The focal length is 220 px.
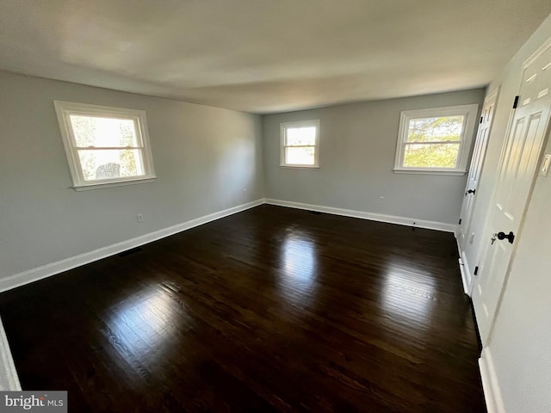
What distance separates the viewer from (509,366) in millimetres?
1190

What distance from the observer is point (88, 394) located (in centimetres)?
142

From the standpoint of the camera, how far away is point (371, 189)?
181 inches

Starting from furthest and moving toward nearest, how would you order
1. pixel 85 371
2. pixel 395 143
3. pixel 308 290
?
pixel 395 143 → pixel 308 290 → pixel 85 371

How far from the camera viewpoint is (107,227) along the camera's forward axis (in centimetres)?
326

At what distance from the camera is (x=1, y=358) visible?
144 cm

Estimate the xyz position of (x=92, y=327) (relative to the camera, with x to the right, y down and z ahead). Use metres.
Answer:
(-1.63, 1.08, 1.96)

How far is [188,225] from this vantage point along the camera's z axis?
172 inches

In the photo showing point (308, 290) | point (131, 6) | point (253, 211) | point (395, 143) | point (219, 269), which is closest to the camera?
point (131, 6)

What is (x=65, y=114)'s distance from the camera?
2.71 metres

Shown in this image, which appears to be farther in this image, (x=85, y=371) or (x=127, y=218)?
(x=127, y=218)

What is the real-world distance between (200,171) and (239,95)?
1.70 metres

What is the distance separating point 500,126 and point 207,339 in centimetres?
339

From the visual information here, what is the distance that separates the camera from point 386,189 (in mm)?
4430

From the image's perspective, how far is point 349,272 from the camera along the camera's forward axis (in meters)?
2.76

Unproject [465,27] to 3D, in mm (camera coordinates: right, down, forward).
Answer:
(1344, -1265, 1558)

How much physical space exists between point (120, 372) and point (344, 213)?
14.8 ft

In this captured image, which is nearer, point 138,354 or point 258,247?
point 138,354

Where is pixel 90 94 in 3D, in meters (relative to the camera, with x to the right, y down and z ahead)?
(-2.41, -1.47, 2.87)

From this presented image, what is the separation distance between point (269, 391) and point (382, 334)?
3.36 ft

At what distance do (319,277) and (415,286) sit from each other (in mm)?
1041

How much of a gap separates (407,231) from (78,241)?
524 cm

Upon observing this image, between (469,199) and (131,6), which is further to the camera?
(469,199)
